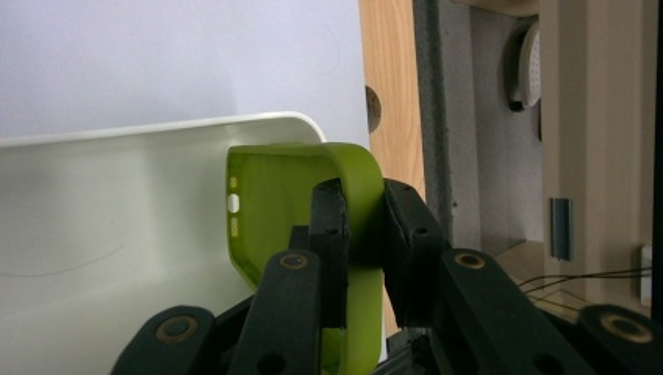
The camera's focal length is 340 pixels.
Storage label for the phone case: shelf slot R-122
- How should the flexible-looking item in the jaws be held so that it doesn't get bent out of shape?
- Grip it gently, without squeezing hard.
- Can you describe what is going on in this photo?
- A black robotic gripper is holding a green phone case at the edge of a white bin. The bin sits on a pale surface with a wooden edge, and a grey and beige area with some dark cables is visible to the right.
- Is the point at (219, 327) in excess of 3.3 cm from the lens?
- yes
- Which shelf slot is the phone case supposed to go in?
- R-122
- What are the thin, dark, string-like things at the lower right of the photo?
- Cables
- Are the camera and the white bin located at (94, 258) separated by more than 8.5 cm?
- yes
